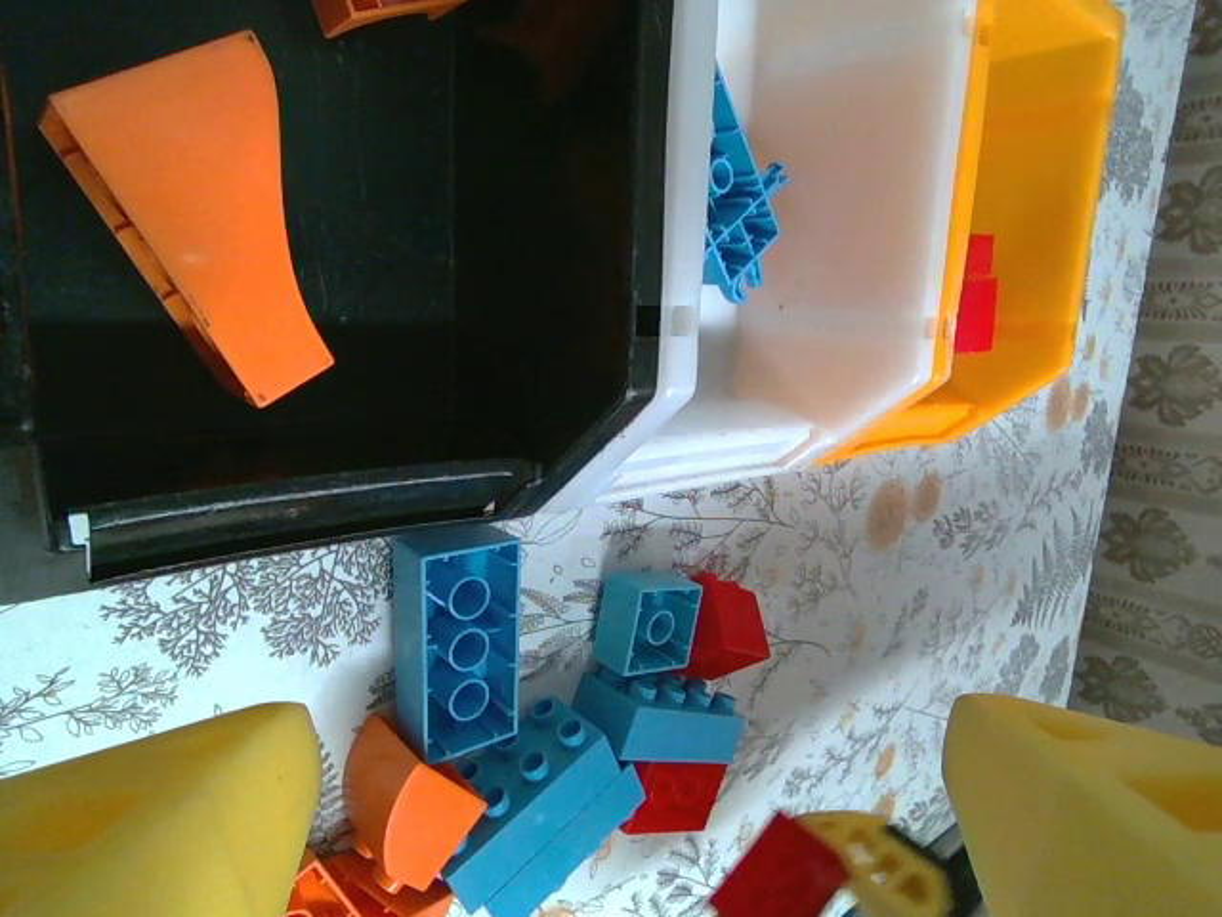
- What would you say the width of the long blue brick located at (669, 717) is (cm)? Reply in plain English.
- The estimated width of the long blue brick located at (669, 717) is 3 centimetres.
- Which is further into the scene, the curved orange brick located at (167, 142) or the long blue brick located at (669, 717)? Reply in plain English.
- Of the curved orange brick located at (167, 142) and the long blue brick located at (669, 717), the more distant from the viewpoint is the long blue brick.
